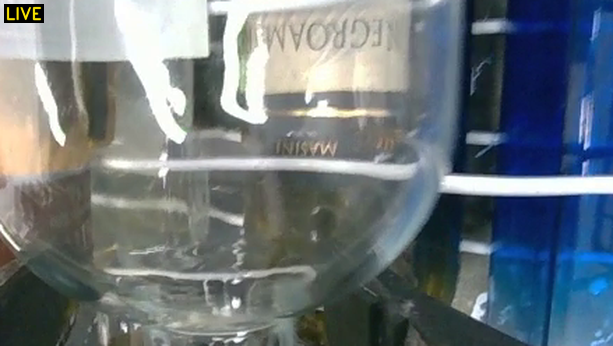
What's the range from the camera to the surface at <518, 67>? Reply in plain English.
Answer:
From the viewpoint of this photo, the surface at <518, 67> is 22.6 cm away.
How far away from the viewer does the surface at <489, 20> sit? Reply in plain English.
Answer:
From the viewpoint of this photo, the surface at <489, 20> is 22.6 cm away.
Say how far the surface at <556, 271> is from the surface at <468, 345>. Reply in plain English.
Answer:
In the real scene, the surface at <556, 271> and the surface at <468, 345> are separated by 16.3 cm, point to point.
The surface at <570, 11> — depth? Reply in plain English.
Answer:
Along the camera's viewing axis, the surface at <570, 11> is 22.1 cm out.
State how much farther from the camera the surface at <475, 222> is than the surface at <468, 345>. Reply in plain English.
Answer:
Compared with the surface at <468, 345>, the surface at <475, 222> is farther from the lens by 15.1 cm.
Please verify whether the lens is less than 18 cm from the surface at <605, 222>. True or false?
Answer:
false
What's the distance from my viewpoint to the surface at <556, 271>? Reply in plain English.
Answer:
The depth of the surface at <556, 271> is 23.4 cm.
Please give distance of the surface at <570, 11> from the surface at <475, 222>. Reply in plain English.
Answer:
The distance of the surface at <570, 11> from the surface at <475, 222> is about 8.0 cm.
